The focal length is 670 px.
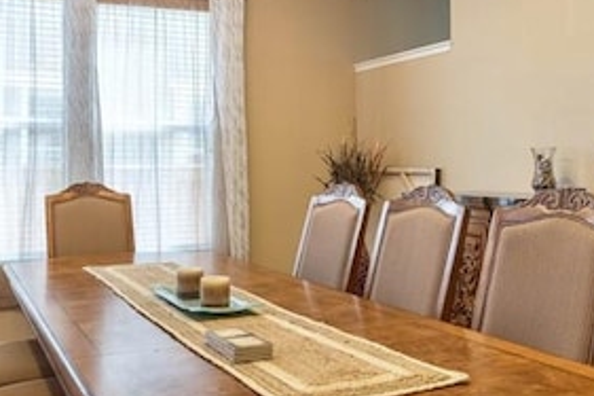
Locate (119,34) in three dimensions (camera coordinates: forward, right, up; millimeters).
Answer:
(4144, -1132, 1035)

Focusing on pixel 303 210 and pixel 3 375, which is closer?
pixel 3 375

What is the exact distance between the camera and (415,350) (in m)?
1.57

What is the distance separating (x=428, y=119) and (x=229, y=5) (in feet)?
4.98

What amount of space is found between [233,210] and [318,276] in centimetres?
186

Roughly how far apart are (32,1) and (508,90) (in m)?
2.81

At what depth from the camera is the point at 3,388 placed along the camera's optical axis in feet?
6.72

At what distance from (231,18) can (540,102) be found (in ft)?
6.72

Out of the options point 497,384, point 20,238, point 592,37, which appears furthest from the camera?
point 20,238

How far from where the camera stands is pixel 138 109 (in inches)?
166

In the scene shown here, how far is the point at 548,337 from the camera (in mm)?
1766

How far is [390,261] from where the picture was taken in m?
2.35

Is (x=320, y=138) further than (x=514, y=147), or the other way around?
(x=320, y=138)

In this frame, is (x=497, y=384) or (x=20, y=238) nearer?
(x=497, y=384)

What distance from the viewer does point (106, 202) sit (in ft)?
11.2

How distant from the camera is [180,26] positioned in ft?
14.3

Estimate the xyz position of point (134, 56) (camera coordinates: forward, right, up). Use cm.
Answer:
(420, -105, 91)

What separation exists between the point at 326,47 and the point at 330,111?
472 millimetres

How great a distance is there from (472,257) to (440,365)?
208 cm

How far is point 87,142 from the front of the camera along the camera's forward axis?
402 cm

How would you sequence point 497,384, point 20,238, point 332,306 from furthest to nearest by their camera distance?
point 20,238
point 332,306
point 497,384

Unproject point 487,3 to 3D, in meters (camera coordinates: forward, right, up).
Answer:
(3.85, 1.07, 1.11)

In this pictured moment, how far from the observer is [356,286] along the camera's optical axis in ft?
8.79
